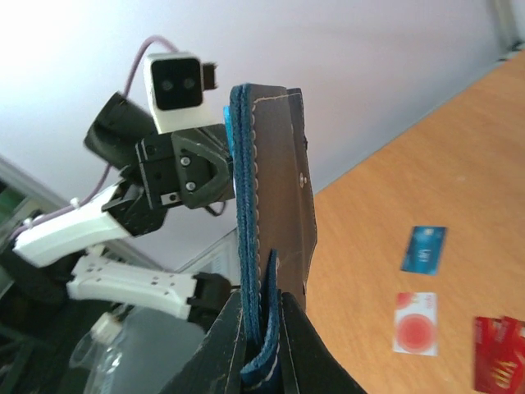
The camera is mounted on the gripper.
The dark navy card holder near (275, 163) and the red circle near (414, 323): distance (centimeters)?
It's about 43.7cm.
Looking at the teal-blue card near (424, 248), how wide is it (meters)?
0.048m wide.
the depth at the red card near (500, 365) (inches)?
Around 13.9in.
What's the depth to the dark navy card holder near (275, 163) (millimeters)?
I'd estimate 101mm.
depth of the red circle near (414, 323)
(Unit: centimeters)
Roughly 43.8cm from the viewpoint.
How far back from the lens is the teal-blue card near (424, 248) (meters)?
0.500m or so.
